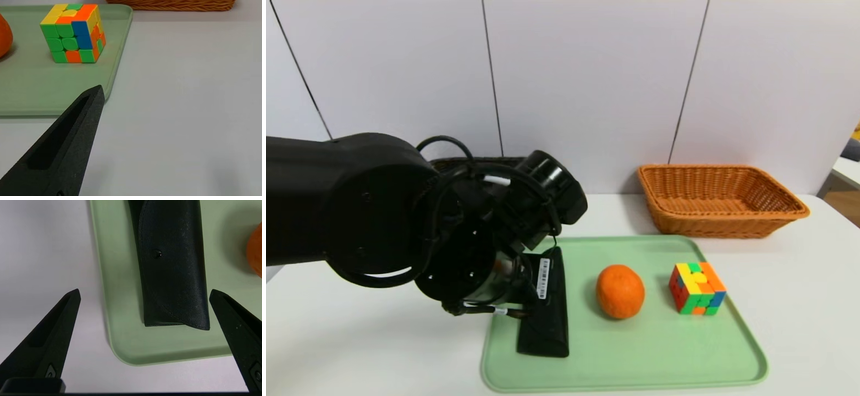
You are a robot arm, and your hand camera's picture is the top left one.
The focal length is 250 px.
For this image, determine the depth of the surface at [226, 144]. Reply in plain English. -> Measured from the camera, the surface at [226, 144] is 8.6 inches away.
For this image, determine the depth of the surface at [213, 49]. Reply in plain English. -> Measured from the camera, the surface at [213, 49] is 13.5 inches away.
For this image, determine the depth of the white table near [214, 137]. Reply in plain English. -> Measured from the camera, the white table near [214, 137] is 9.0 inches away.
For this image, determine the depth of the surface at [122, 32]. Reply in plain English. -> Measured from the camera, the surface at [122, 32] is 15.9 inches away.
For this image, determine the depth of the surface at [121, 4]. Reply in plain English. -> Measured from the camera, the surface at [121, 4] is 18.4 inches away.
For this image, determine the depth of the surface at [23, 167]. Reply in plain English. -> Measured from the camera, the surface at [23, 167] is 3.1 inches away.
